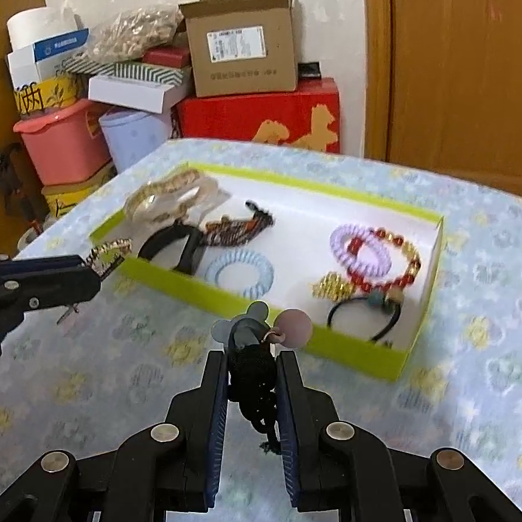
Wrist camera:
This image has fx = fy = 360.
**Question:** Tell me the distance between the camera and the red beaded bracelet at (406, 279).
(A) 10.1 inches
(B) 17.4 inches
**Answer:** A

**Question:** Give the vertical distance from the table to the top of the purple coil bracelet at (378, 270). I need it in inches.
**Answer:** 0.7 inches

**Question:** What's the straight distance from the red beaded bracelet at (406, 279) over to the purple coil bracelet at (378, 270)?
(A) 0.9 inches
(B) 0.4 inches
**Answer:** A

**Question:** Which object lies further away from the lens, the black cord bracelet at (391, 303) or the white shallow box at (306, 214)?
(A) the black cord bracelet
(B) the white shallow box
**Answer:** B

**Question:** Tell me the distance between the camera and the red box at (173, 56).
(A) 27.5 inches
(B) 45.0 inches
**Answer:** A

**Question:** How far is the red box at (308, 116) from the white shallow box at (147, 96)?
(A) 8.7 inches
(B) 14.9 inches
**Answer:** B

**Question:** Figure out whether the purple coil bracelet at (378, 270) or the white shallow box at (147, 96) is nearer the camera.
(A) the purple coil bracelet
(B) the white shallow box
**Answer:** A

